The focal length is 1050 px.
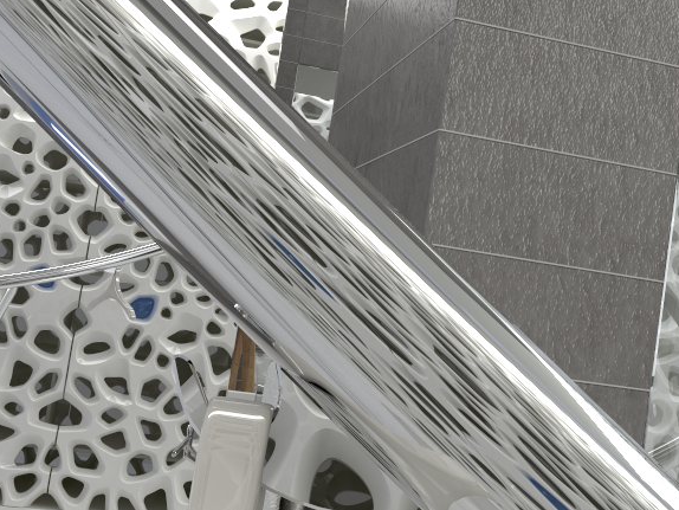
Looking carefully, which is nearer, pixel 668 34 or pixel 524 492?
pixel 524 492

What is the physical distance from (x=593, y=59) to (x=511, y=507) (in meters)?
1.04

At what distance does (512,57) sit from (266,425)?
986 mm

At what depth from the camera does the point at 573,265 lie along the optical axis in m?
1.24

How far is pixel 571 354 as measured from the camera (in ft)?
4.06

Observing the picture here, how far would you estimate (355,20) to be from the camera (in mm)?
1901

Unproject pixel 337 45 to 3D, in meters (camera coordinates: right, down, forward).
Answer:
(-0.01, -0.73, 3.66)

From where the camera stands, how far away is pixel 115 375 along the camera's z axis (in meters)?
5.74

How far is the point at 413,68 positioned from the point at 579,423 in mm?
1129

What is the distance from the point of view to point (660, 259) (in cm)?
126

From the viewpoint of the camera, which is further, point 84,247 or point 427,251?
point 84,247

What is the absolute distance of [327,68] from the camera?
3.65 meters

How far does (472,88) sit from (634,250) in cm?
28

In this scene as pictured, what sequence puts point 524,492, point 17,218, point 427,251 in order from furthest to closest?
point 17,218 > point 427,251 > point 524,492

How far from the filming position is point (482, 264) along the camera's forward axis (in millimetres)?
1218

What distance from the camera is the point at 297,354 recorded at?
30 centimetres

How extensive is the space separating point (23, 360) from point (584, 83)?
4.89m

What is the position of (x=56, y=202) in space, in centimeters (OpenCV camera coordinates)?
(-150, -28, 569)

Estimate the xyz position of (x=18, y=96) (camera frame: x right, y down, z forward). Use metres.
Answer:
(-0.10, -0.05, 0.32)

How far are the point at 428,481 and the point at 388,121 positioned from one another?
1.22 meters

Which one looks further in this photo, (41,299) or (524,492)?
(41,299)

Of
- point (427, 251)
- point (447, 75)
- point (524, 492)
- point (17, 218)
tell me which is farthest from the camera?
point (17, 218)

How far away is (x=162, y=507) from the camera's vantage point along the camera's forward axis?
6.07m
